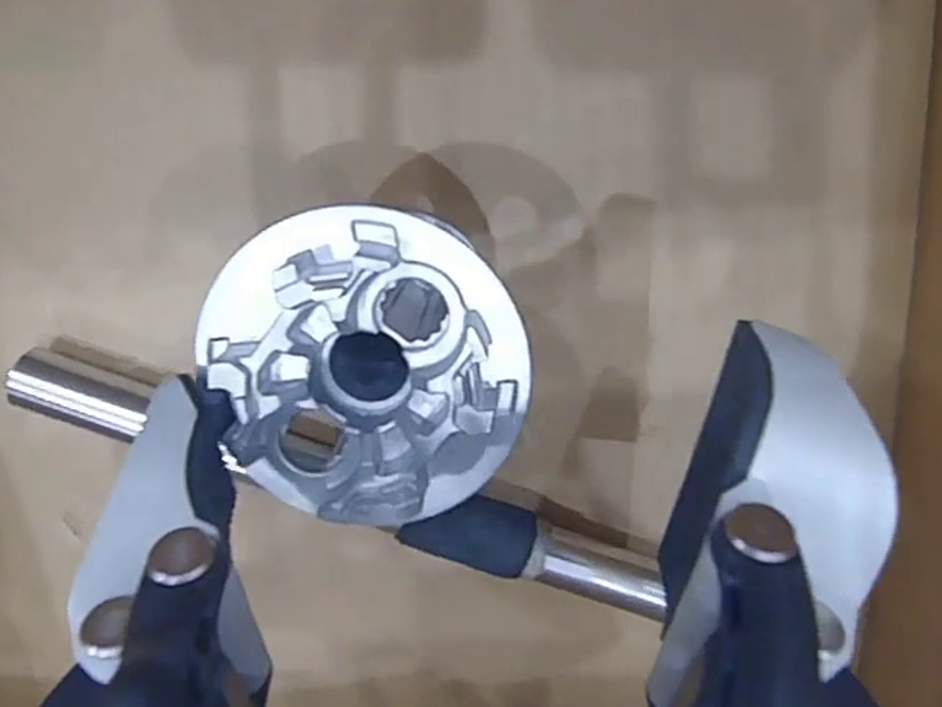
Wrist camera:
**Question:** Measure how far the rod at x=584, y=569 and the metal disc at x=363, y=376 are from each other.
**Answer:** 3.6 inches.

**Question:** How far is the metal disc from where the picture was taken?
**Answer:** 5.0 inches.

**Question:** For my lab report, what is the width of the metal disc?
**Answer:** 2.0 inches.

